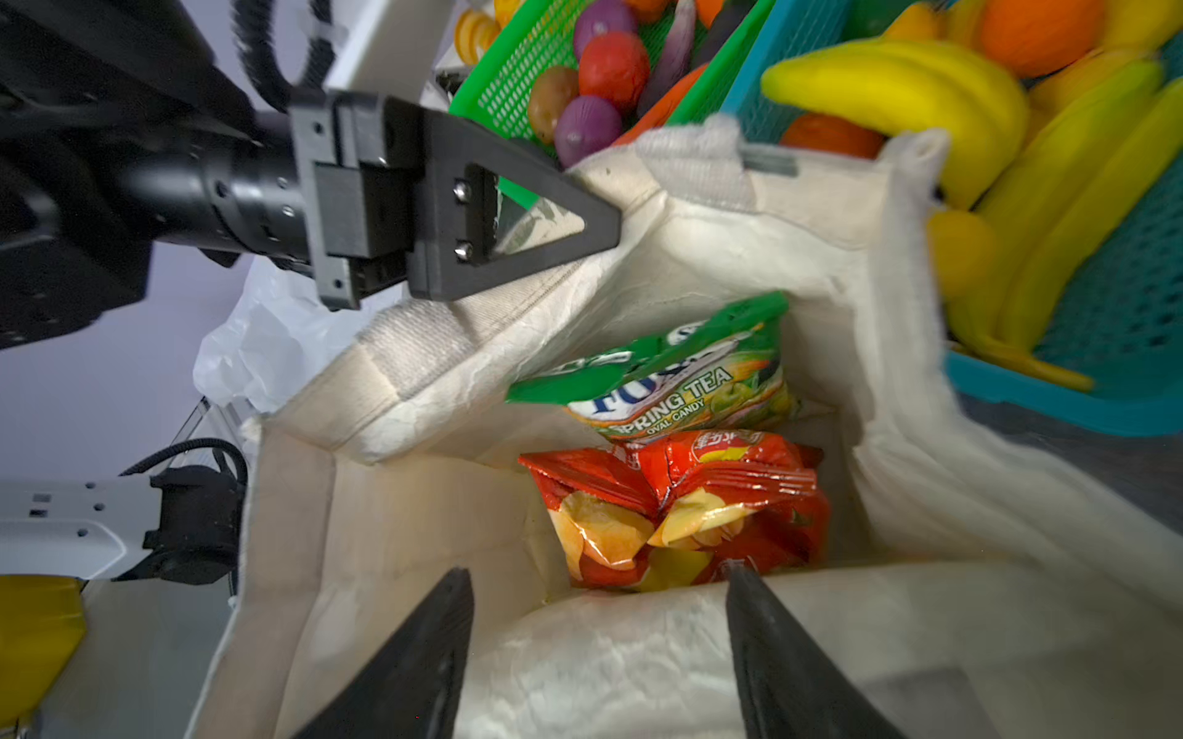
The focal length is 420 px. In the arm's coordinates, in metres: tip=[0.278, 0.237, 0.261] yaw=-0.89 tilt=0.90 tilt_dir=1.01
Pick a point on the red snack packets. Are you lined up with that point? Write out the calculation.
Red snack packets: at (678, 505)
Spot straight below the gripper: (689, 555)
Gap right in the image ≈ -0.002 m
Gap up in the image ≈ 0.022 m
Image right, in the arm's axes = (cos(yaw), sin(yaw)) = (cos(-0.89), sin(-0.89)) = (0.629, -0.777)
Image up, in the arm's axes = (-sin(yaw), cos(yaw)) = (0.777, 0.629)
Move = gap right × image right + gap up × image up = -0.002 × (0.629, -0.777) + 0.022 × (0.777, 0.629) = (0.016, 0.015) m
Target = tip + move = (0.278, 0.237) + (0.016, 0.015) = (0.294, 0.252) m
Distance to move = √(0.016² + 0.015²) = 0.022 m
Lined up (within 0.02 m)? 0.022 ≥ 0.02, so no
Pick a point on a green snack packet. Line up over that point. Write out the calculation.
Green snack packet: at (672, 377)
Spot straight below the gripper: (689, 555)
Gap right in the image ≈ 0.006 m (measured parallel to the ground, though from here the point appears left of the landing spot)
Gap up in the image ≈ 0.072 m
Image right, in the arm's axes = (cos(yaw), sin(yaw)) = (cos(-0.89), sin(-0.89)) = (0.629, -0.777)
Image up, in the arm's axes = (-sin(yaw), cos(yaw)) = (0.777, 0.629)
Move = gap right × image right + gap up × image up = 0.006 × (0.629, -0.777) + 0.072 × (0.777, 0.629) = (0.060, 0.041) m
Target = tip + move = (0.278, 0.237) + (0.060, 0.041) = (0.338, 0.278) m
Distance to move = √(0.060² + 0.041²) = 0.073 m
Lined up already (within 0.02 m)? 0.073 ≥ 0.02, so no
